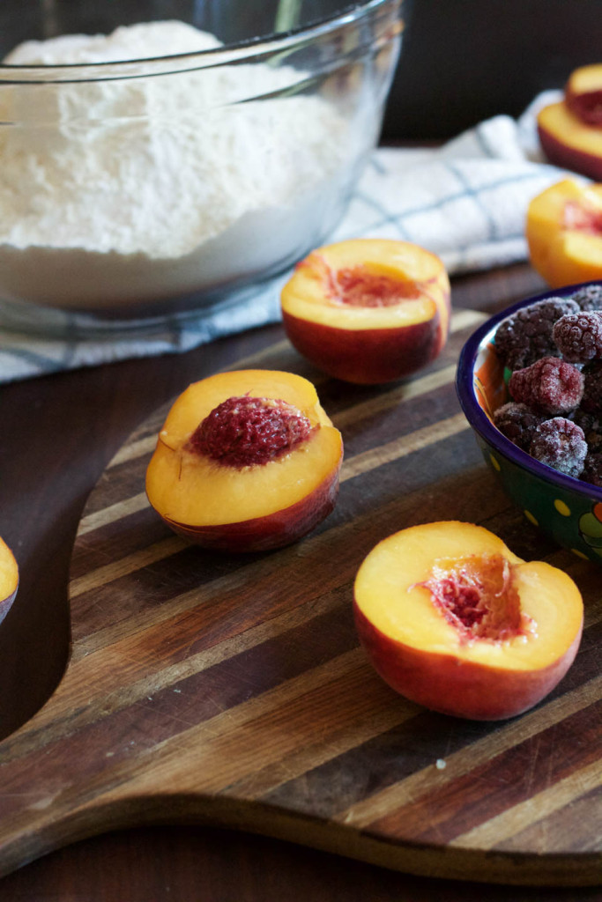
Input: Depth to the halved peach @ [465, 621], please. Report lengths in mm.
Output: 380mm
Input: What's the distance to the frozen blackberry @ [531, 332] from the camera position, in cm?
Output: 44.0cm
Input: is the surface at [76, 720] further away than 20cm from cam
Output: yes
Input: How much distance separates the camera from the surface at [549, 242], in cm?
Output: 54.9cm
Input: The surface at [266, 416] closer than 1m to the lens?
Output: yes
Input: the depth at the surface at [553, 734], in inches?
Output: 14.8in
